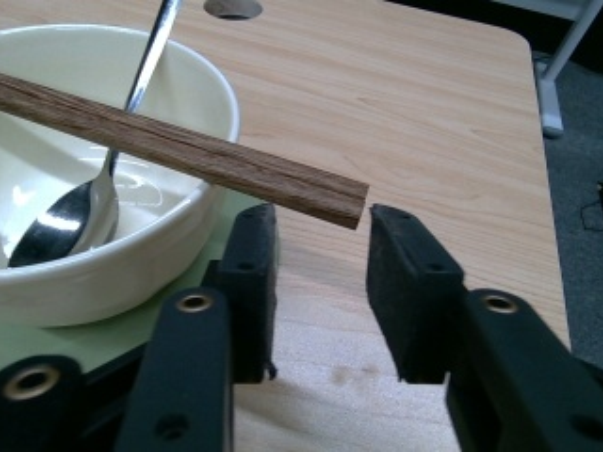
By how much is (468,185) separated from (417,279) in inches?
6.95

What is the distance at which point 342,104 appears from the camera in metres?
0.269

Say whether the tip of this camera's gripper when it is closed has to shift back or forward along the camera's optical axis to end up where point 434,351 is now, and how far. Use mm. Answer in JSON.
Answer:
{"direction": "back", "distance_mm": 34}

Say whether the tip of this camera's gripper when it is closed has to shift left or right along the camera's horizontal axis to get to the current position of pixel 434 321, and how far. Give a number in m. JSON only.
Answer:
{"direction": "right", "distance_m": 0.019}

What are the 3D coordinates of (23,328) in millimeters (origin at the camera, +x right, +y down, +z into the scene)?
(-102, 38, 147)

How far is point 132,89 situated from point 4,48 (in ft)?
0.165

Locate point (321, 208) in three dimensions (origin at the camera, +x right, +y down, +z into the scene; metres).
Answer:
(0.004, -0.004, 0.086)

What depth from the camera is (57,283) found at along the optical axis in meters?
0.096

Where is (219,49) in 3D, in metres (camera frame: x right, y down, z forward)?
(-0.060, -0.130, 0.299)

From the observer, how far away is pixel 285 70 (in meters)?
0.289

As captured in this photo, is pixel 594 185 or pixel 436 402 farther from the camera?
pixel 594 185

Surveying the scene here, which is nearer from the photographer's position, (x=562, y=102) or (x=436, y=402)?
(x=436, y=402)

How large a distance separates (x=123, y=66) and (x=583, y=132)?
5.591 ft

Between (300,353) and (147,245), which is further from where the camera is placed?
(300,353)

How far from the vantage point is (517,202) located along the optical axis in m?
0.228

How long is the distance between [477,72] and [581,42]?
185.0cm

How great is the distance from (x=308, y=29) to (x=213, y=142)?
0.264 meters

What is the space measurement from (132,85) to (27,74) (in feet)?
0.144

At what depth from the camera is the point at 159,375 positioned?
54mm

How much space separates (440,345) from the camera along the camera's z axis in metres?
0.078

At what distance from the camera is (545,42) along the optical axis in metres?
1.742

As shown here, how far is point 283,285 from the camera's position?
17.7cm

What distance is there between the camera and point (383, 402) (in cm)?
15.0

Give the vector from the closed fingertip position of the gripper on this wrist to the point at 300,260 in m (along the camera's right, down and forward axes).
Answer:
(-0.006, 0.009, 0.074)

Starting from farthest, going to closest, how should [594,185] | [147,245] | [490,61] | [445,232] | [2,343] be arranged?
[594,185] → [490,61] → [445,232] → [2,343] → [147,245]

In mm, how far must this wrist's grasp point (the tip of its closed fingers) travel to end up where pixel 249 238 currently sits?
30

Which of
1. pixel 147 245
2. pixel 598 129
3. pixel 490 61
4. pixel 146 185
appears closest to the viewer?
pixel 147 245
